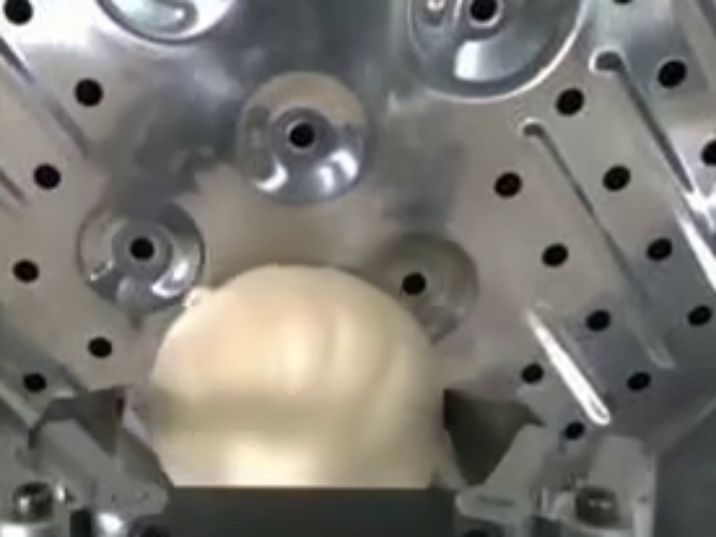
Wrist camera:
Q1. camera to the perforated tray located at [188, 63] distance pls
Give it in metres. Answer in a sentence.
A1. Relative to the camera, the perforated tray located at [188, 63] sits at a depth of 0.198 m.

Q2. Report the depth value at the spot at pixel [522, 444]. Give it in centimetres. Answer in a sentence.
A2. The spot at pixel [522, 444] lies at roughly 18.8 cm from the camera.

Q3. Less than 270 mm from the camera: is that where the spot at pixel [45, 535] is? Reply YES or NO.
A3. YES

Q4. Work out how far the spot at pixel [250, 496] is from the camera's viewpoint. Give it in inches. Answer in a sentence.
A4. Measured from the camera, the spot at pixel [250, 496] is 6.6 in away.

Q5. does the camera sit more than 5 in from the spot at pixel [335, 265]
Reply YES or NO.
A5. YES

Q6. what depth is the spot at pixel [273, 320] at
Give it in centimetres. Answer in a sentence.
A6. In camera coordinates, the spot at pixel [273, 320] has a depth of 23.1 cm.

